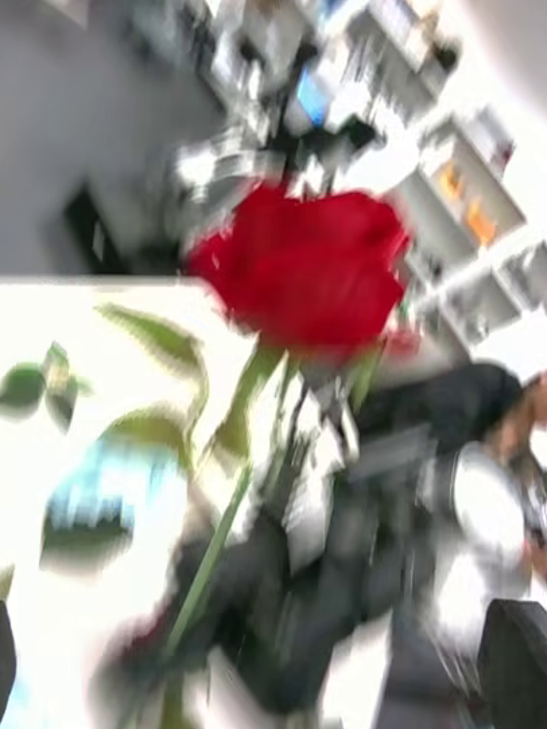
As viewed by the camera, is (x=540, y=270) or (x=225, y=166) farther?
(x=540, y=270)

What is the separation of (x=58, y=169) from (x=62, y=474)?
224.1 centimetres

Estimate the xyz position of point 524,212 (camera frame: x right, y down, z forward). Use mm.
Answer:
(2193, -1336, 4665)

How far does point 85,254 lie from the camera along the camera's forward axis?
210.4cm

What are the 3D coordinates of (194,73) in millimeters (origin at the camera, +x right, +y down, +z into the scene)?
(-707, -2617, 4637)

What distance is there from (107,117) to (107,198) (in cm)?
124.5

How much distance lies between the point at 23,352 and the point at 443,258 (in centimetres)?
503.1

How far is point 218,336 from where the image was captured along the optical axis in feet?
3.309

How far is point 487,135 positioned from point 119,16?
3.365 m

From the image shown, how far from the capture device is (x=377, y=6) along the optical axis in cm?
449.0

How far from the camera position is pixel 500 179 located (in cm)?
466.4

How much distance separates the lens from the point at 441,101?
4580 millimetres

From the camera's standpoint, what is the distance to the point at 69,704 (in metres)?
0.421

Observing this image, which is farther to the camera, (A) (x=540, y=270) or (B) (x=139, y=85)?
(A) (x=540, y=270)

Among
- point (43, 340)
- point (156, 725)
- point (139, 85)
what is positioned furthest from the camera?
point (139, 85)

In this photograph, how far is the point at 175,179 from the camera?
6.487 feet

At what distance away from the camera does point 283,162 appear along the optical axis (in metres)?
2.030

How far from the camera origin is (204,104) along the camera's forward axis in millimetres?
4690

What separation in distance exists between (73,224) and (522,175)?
3.943 meters

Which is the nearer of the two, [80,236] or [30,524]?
[30,524]

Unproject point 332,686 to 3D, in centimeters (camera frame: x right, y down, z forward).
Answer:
(7.8, 43.0, 71.1)

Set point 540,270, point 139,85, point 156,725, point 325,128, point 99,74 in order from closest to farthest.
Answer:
point 156,725 → point 325,128 → point 99,74 → point 139,85 → point 540,270

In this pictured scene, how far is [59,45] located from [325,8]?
2.588 meters
